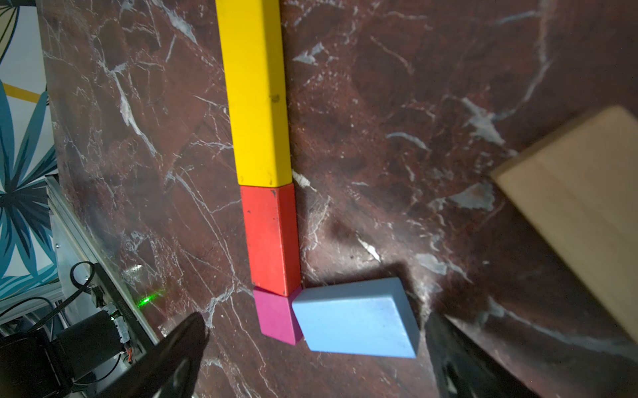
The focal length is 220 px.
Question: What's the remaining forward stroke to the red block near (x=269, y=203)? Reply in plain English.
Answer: 4 cm in the pointing direction.

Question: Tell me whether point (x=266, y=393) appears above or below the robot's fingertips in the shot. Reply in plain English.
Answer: In the shot, point (x=266, y=393) is below the robot's fingertips.

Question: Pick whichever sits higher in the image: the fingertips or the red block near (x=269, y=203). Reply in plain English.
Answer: The red block near (x=269, y=203) is higher in the image.

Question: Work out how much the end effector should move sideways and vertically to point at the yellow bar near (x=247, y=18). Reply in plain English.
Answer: Approximately 3 cm left and 11 cm up.

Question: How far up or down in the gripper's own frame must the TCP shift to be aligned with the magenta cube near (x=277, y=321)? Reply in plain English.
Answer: It's 4 cm down.

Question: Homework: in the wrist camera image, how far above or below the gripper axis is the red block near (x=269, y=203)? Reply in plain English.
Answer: Approximately 3 cm up.

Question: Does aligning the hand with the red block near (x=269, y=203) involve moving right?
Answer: no

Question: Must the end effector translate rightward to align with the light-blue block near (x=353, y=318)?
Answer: yes

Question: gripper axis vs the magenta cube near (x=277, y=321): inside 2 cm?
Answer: no

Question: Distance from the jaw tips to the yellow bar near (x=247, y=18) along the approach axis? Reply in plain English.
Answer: The yellow bar near (x=247, y=18) is 6 cm ahead.

